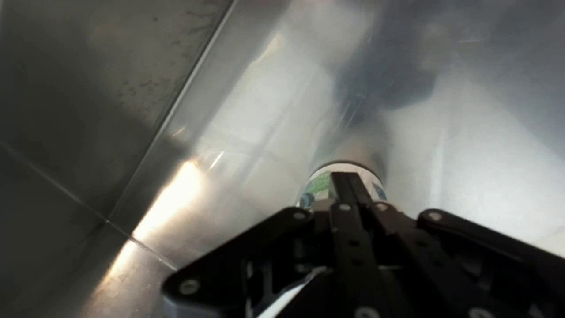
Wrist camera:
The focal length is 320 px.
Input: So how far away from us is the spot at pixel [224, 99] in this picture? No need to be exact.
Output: The spot at pixel [224, 99] sits about 23 cm away.
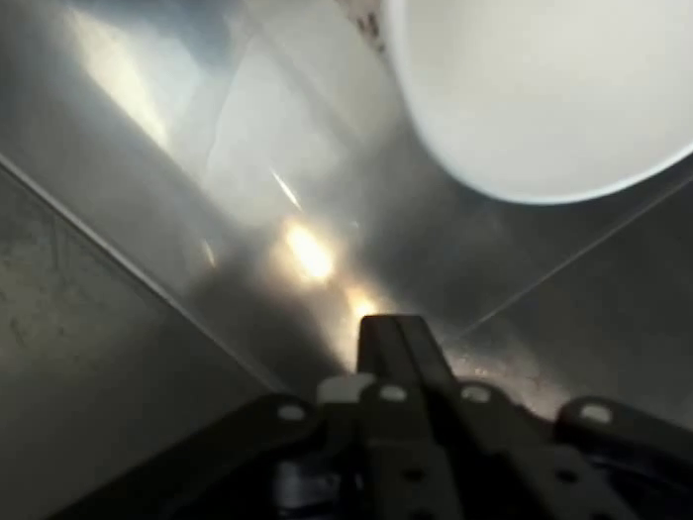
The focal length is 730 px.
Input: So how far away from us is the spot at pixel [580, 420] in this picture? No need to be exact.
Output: The spot at pixel [580, 420] sits about 12 cm away.
